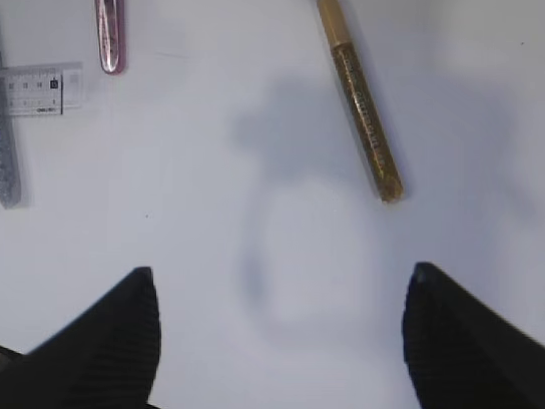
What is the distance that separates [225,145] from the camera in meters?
0.31

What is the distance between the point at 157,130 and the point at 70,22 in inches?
3.59

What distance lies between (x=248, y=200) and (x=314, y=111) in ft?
0.22

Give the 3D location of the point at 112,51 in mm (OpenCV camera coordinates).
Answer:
(-101, -97, 310)

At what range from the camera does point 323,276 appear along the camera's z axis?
30.1cm

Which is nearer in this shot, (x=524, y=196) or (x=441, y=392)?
(x=441, y=392)

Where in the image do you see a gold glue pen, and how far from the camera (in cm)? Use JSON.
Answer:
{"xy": [361, 97], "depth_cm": 28.4}

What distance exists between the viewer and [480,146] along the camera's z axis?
0.948 feet

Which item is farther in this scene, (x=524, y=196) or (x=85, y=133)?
(x=85, y=133)

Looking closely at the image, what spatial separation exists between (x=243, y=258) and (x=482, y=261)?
142 millimetres

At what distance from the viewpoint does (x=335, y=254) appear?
0.30 metres

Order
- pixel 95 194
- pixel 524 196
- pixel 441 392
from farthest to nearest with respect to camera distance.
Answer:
pixel 95 194 > pixel 524 196 > pixel 441 392

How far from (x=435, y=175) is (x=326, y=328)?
0.11 metres

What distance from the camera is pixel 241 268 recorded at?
1.006 ft

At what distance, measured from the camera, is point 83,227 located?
12.50 inches

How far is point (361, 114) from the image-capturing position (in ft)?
0.94

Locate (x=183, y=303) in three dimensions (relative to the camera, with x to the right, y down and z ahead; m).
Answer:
(-0.055, 0.061, 0.311)

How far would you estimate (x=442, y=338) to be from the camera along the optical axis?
9.7 centimetres
